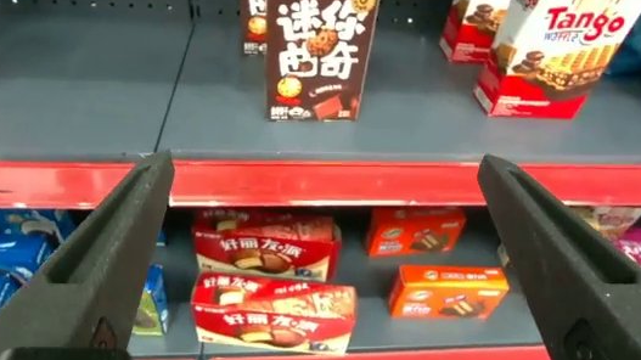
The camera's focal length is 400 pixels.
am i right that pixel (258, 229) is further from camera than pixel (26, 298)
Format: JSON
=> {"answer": true}
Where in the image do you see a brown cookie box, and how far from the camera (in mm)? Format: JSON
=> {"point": [311, 37], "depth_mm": 340}
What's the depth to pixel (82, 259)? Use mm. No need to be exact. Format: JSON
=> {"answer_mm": 81}
